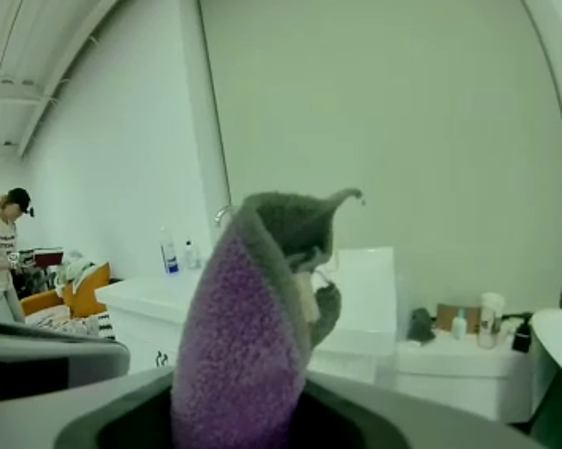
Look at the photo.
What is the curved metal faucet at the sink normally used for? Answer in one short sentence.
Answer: It is used to run water into the sink.
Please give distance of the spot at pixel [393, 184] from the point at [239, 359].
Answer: 100.8 cm
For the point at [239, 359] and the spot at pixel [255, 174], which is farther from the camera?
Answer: the spot at pixel [255, 174]
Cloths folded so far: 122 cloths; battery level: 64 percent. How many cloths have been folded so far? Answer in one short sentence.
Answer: So far, 122 cloths have been folded.
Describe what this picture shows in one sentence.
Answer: A purple and grey fuzzy cloth is held up close to the camera in a bright room with white counters, some bottles, and a person in a dark cap at the left.
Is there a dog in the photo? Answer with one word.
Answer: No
